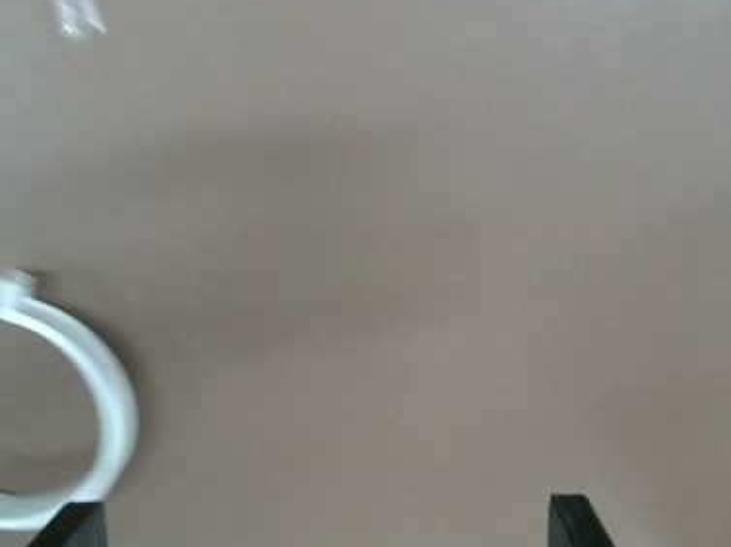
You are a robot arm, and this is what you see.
| distance, fingertips to the white C-shaped clip (metres) | 0.377 |
